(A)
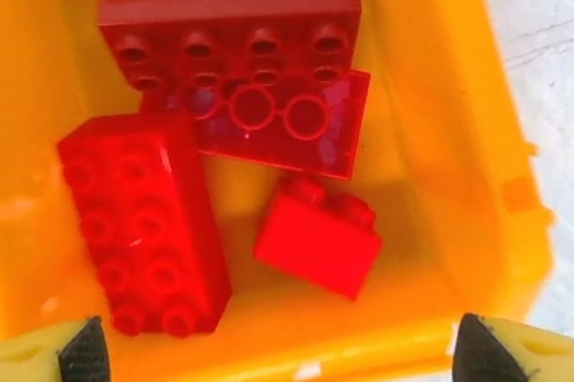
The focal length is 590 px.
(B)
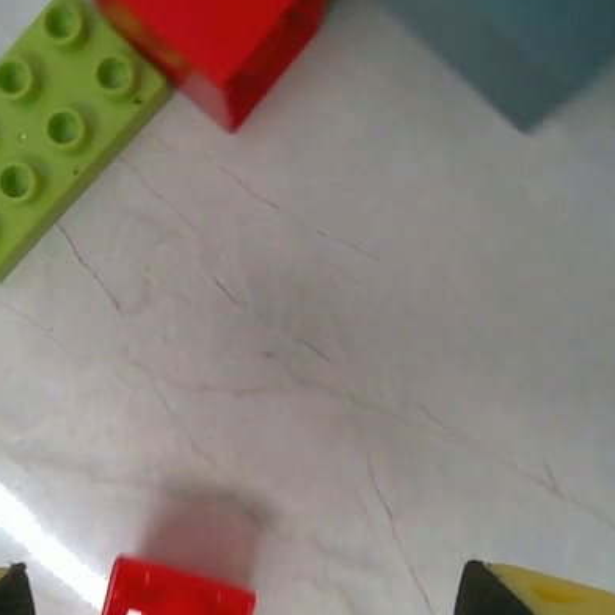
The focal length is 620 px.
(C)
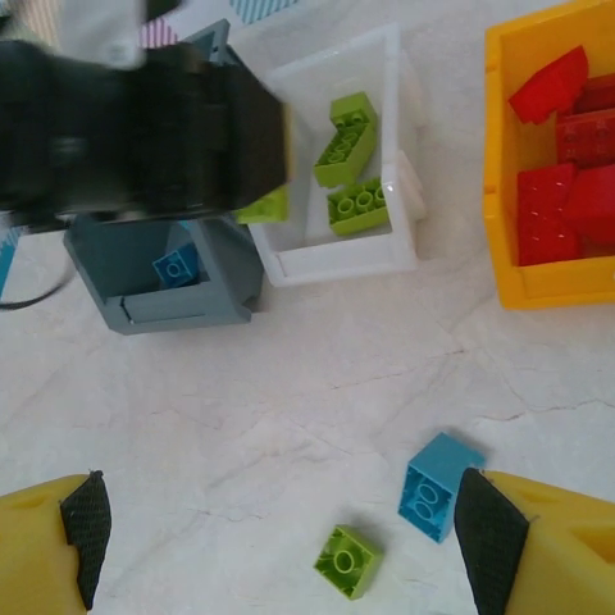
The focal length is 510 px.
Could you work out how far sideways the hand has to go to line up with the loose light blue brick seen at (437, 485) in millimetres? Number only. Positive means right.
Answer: 92
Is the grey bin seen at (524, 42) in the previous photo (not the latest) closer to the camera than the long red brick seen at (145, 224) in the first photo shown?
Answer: yes
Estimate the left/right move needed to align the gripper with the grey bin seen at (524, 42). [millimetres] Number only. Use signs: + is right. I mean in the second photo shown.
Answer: 45
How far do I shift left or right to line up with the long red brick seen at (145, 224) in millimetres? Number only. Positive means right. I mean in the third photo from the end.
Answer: -35
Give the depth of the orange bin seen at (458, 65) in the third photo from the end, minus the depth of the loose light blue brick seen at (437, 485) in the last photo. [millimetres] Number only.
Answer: -169
